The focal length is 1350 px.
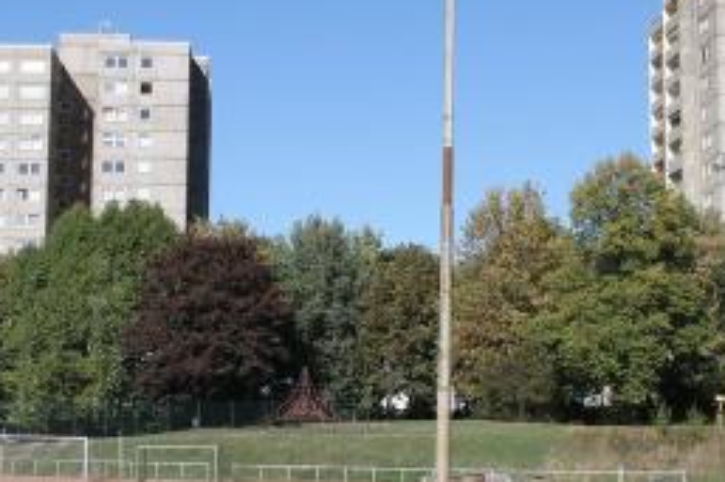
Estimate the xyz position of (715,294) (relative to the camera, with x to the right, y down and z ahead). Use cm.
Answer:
(1870, 288, 7208)

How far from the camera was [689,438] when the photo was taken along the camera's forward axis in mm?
57673

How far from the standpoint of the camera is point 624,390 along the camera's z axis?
68683 millimetres

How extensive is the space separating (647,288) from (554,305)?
750cm

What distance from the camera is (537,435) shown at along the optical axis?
207 ft

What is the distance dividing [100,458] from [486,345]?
73.8 feet

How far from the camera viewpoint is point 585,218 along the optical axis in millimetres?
75340

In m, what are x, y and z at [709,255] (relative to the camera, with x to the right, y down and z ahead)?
(18.53, 0.79, 72.68)

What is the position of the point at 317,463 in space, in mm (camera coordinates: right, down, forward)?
(-2221, 10971, 66024)

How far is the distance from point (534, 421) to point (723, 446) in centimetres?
1830

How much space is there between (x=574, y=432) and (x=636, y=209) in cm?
1667

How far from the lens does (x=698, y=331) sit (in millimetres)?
69464

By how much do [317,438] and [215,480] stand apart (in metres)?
6.65

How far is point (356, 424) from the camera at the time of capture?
7579 cm

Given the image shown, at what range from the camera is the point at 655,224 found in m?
70.1

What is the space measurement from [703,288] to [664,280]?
3419 millimetres

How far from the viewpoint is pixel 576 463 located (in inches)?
2331

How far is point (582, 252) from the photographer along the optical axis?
74.9m
